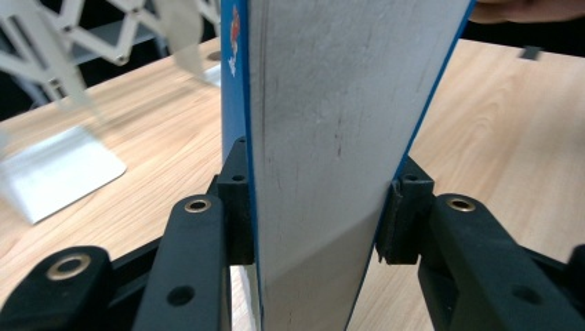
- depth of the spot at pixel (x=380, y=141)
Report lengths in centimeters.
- 7.1 centimeters
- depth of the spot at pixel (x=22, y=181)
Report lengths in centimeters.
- 29.0 centimeters
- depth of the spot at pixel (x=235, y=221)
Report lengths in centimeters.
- 8.3 centimeters
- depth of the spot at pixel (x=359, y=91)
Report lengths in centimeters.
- 6.2 centimeters
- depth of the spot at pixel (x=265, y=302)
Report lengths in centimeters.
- 8.9 centimeters
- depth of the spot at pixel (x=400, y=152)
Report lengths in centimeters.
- 7.6 centimeters
